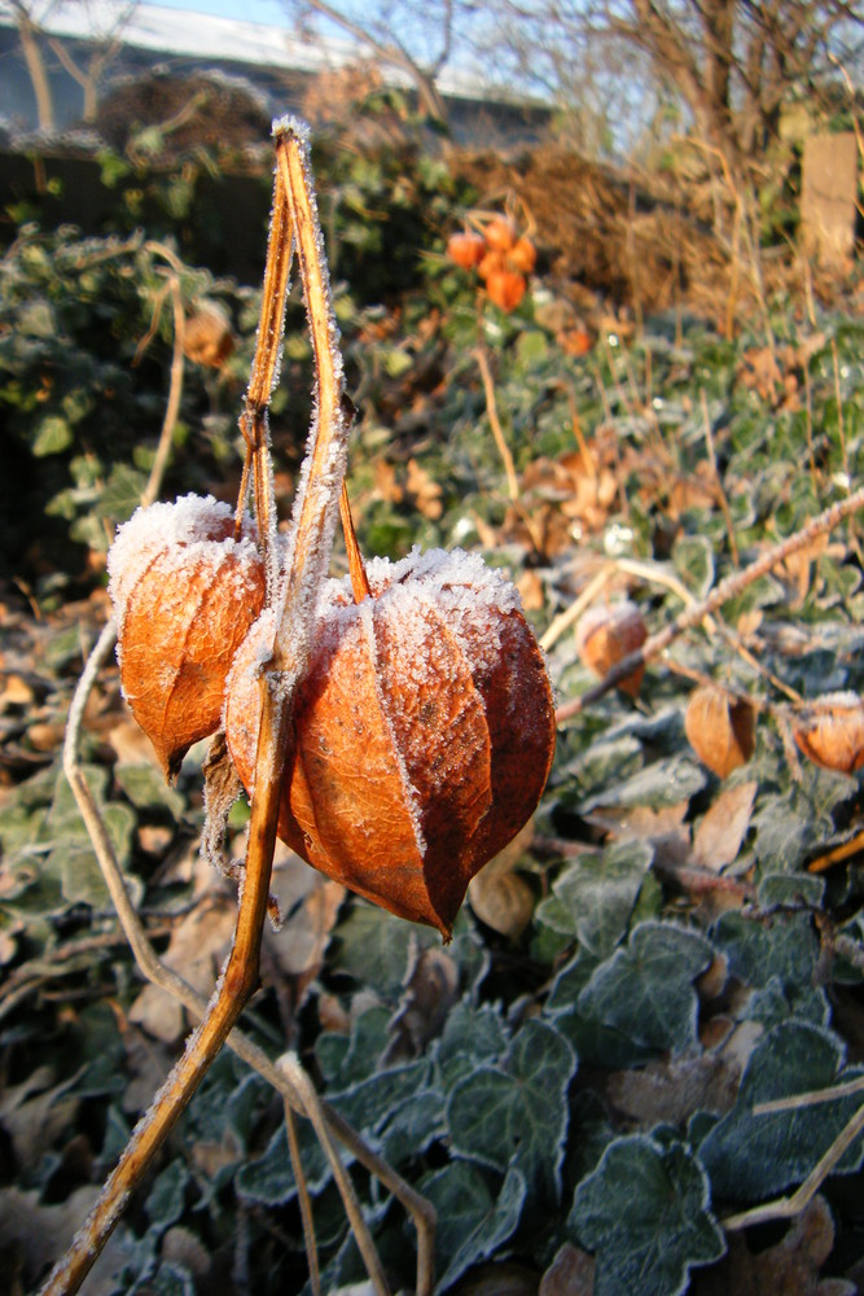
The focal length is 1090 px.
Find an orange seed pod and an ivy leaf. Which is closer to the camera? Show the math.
Orange seed pod: pixel (409, 732), depth ≈ 15.4 cm
Ivy leaf: pixel (517, 1108), depth ≈ 29.8 cm
Compare the depths: 15.4 < 29.8
Closer: orange seed pod
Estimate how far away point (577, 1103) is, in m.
0.306
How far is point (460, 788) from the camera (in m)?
0.159
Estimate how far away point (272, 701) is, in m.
0.144
